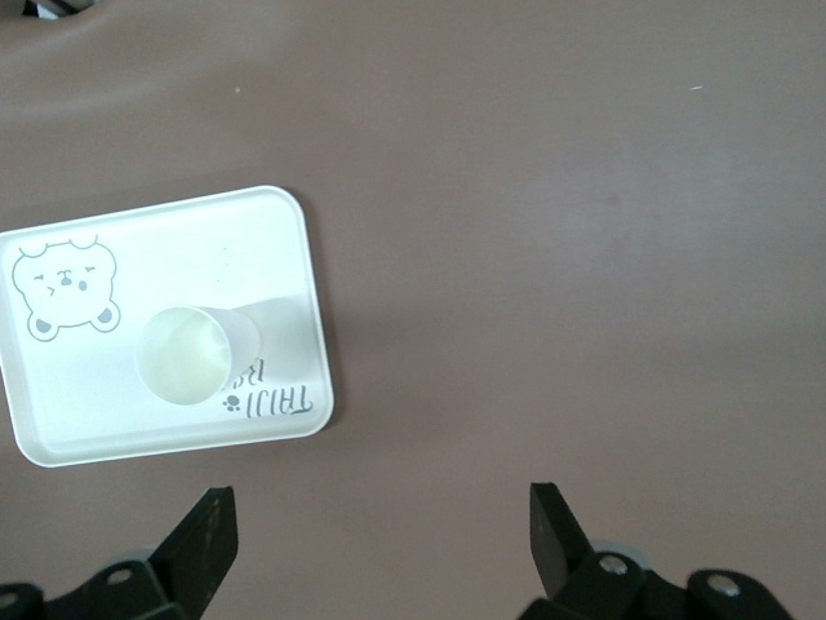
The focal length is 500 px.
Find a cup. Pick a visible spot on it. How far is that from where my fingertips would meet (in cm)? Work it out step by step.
Where the fingertips would meet: pixel (383, 494), depth ≈ 16.4 cm
Cup: pixel (194, 349), depth ≈ 45.3 cm
Ahead = object depth - fingertip depth = 45.3 - 16.4 = 28.9 cm
Right of the fingertips ≈ -19.1 cm
Down from the fingertips ≈ -2.6 cm
Total distance = √(ahead² + right² + down²) = √(28.9² + (-19.1)² + (-2.6)²) = 34.7 cm
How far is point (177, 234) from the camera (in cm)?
44.5
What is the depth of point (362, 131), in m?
0.426
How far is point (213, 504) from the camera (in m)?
0.134
